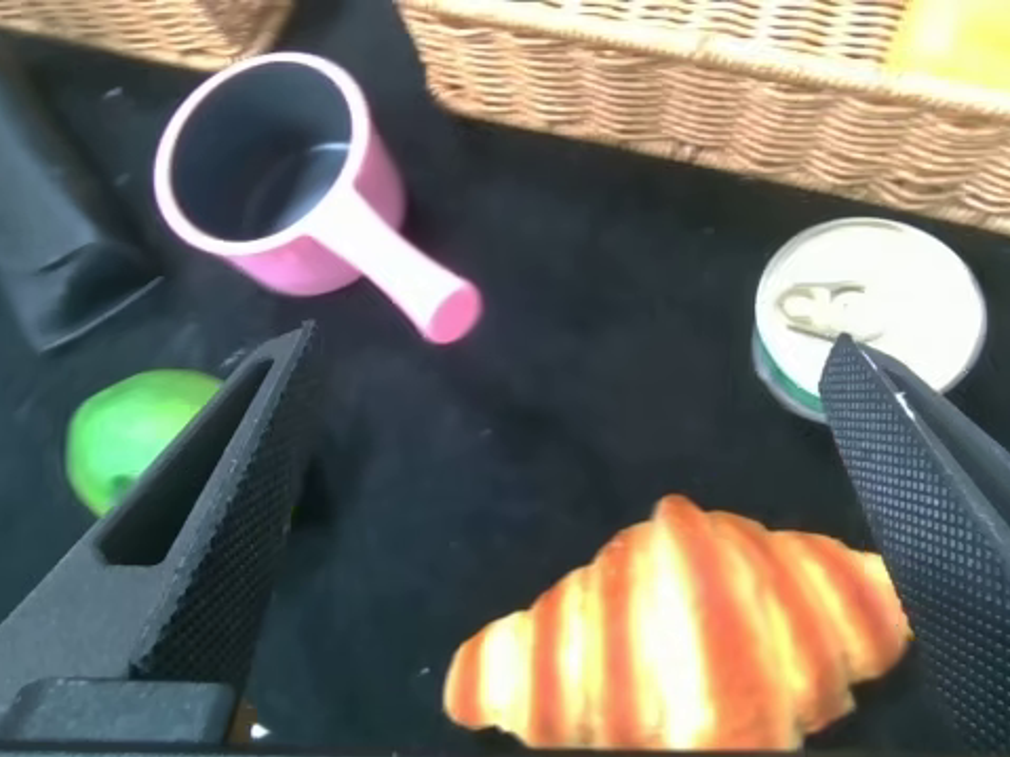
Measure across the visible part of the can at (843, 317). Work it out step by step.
Real size ~ 7.1 cm
Edges: (754, 339), (977, 284)
Size in pixels = sqrt((977 - 754)**2 + (339 - 284)**2) = 230 px
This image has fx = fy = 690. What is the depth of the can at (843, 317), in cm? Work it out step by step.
Distance from the camera = focal length * real size / size in pixels = 690 * 7.1 / 230 = 21.3 cm
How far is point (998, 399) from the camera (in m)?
0.236
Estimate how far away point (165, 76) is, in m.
0.352
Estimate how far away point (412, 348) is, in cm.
28.4
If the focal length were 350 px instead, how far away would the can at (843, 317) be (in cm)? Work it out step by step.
Distance from the camera = focal length * real size / size in pixels = 350 * 7.1 / 230 = 10.8 cm
